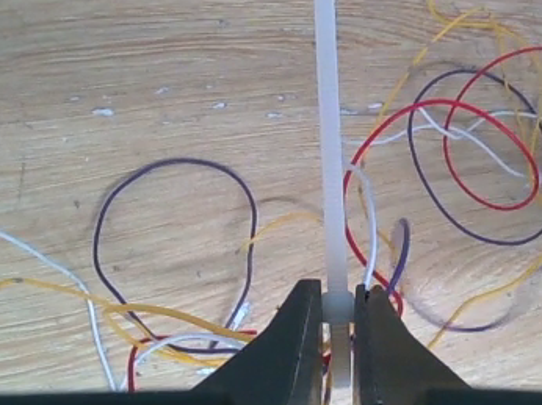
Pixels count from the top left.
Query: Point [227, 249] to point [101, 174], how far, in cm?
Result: 6.7cm.
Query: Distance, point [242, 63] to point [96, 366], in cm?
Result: 15.6cm.
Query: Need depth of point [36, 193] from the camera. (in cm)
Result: 28.0cm.
